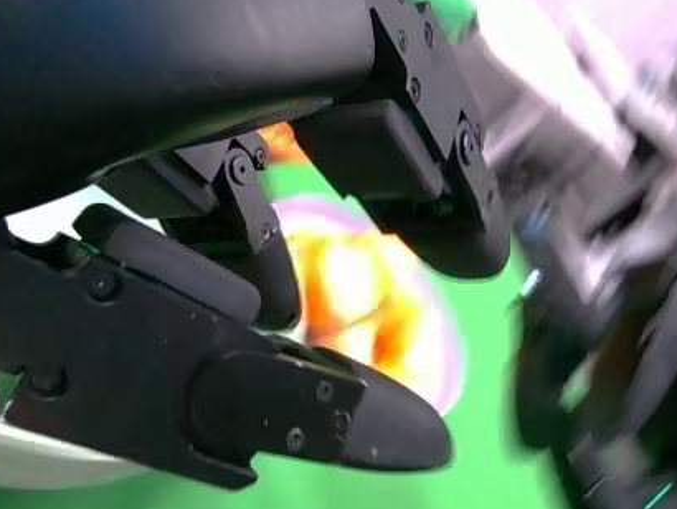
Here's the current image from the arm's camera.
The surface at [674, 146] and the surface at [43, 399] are one hundred thirteen inches apart.
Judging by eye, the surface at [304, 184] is twenty-two inches from the camera.
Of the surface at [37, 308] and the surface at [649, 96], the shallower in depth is the surface at [37, 308].
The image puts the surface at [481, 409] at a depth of twenty-one inches.
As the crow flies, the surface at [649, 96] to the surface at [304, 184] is ninety-five inches.
